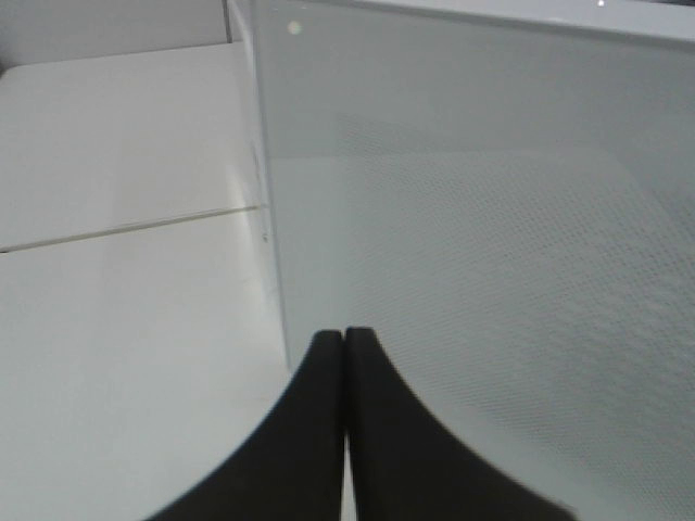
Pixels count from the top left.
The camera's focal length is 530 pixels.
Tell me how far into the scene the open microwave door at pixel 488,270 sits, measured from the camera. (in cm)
21.3 centimetres
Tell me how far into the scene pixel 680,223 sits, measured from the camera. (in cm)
15.9 centimetres
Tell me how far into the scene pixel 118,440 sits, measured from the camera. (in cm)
35.0 centimetres
